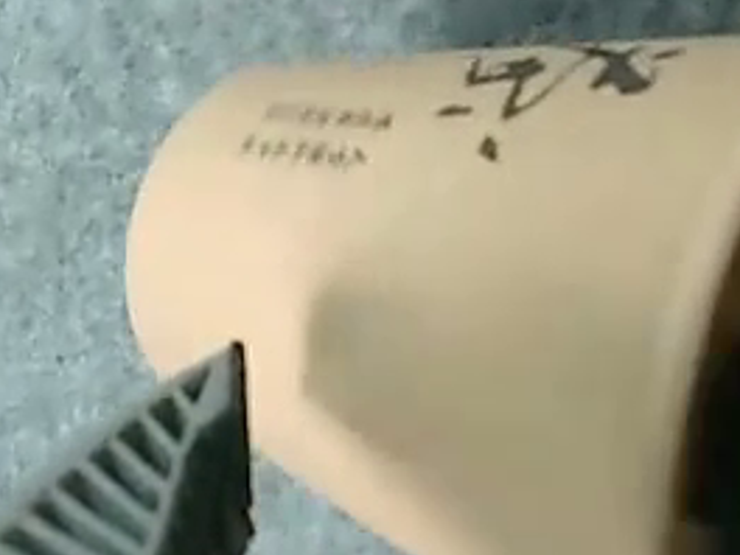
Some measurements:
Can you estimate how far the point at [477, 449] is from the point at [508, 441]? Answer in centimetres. 0.4 cm
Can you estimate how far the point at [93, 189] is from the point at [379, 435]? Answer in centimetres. 9.8 cm
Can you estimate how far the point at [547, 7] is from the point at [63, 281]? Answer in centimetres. 9.0 cm
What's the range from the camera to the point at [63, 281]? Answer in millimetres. 206 mm
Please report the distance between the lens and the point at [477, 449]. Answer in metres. 0.112 m
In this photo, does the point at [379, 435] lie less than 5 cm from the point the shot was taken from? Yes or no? no
